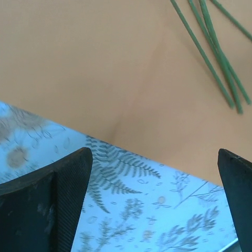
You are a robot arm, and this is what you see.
what depth is the stems at column 221, row 58 at
Report lengths in cm.
roughly 29.0cm
How much left-right adjustment before the fingers are lined up with the stems at column 221, row 58 in cm?
9.5cm to the right
